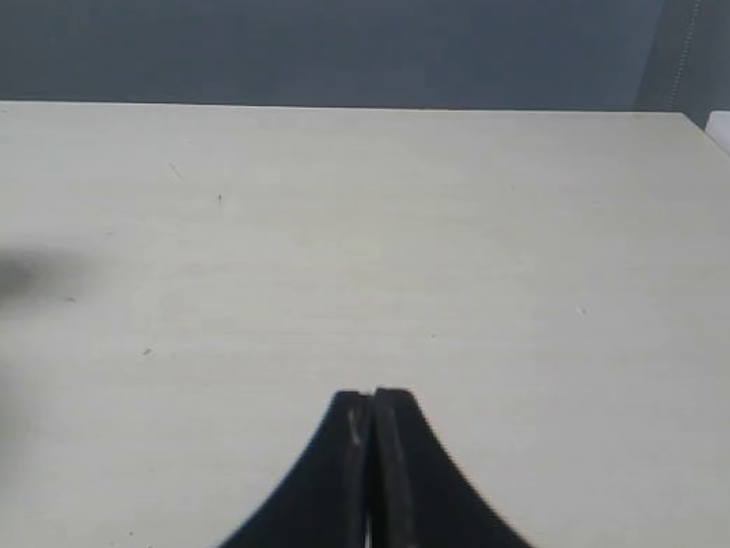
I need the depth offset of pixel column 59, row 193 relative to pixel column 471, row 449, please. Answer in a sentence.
The offset in depth of pixel column 59, row 193 relative to pixel column 471, row 449 is 18.3 cm.

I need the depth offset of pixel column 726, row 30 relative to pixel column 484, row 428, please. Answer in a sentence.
The offset in depth of pixel column 726, row 30 relative to pixel column 484, row 428 is 56.4 cm.

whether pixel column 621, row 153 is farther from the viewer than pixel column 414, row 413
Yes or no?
Yes

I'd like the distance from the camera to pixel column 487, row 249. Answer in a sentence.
From the lens, pixel column 487, row 249 is about 47.7 cm away.

